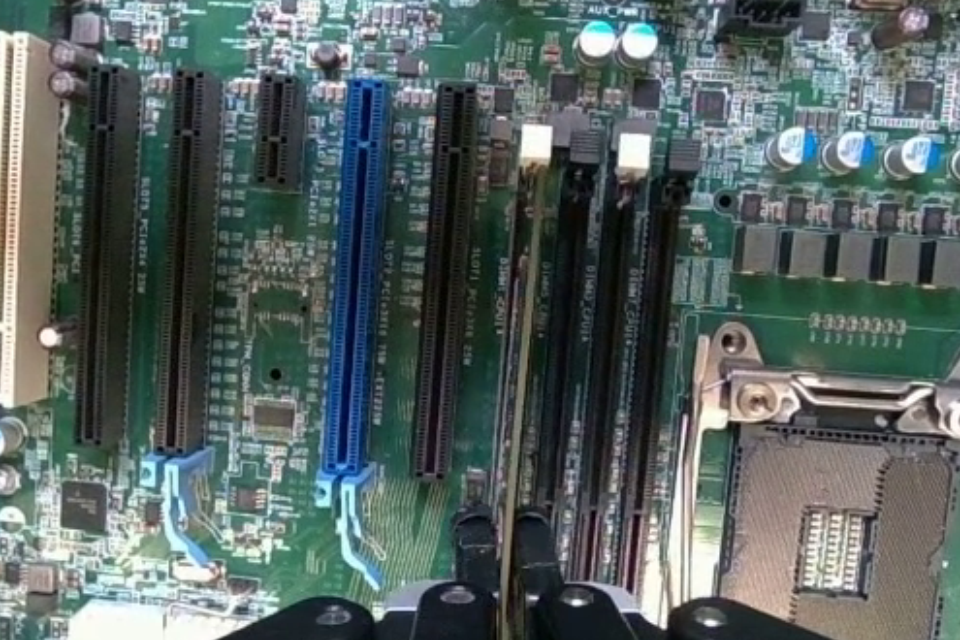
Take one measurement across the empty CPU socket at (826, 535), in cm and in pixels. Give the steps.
Physical size ≈ 4.8 cm
Edge pixels: (729, 516), (933, 556)
Size in the image = sqrt((933 - 729)^2 + (556 - 516)^2) = 208 px
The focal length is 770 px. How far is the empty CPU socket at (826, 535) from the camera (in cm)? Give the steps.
Depth = focal length * physical size / size in the image = 770 * 4.8 / 208 = 17.8 cm
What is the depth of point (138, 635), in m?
0.18
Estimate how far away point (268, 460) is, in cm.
18.7
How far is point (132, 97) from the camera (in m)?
0.18
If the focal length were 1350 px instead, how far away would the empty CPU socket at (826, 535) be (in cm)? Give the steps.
Depth = focal length * physical size / size in the image = 1350 * 4.8 / 208 = 31.2 cm
